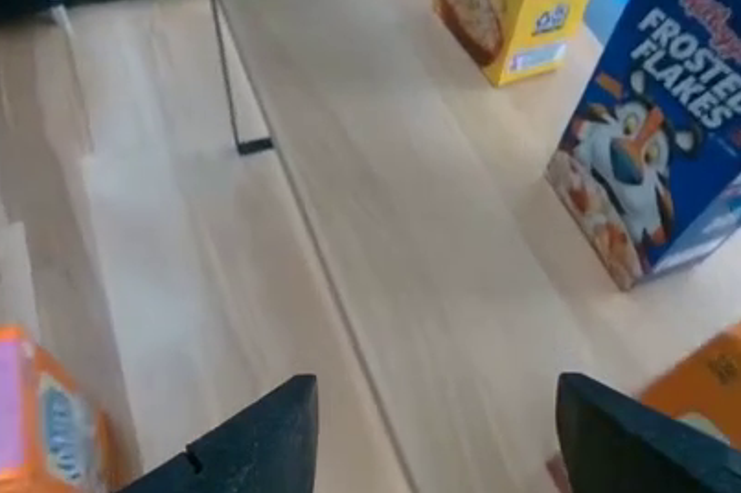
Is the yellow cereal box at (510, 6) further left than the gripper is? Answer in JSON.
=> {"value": false}
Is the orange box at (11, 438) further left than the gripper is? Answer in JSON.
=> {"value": true}
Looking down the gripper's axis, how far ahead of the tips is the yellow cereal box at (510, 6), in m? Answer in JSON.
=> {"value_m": 0.212}
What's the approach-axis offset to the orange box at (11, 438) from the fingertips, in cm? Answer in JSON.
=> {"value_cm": 9.8}
